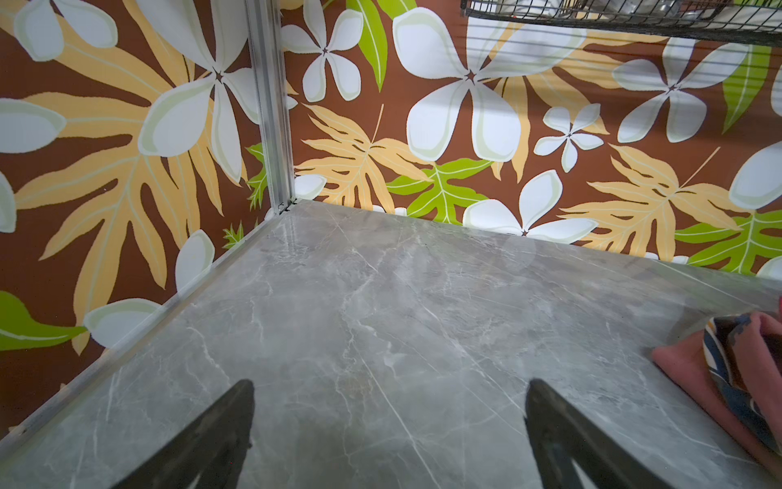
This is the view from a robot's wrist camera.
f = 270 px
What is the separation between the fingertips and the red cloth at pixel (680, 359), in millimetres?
It's 340 millimeters.
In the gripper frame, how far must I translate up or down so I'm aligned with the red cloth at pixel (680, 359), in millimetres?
Move 129 millimeters down.
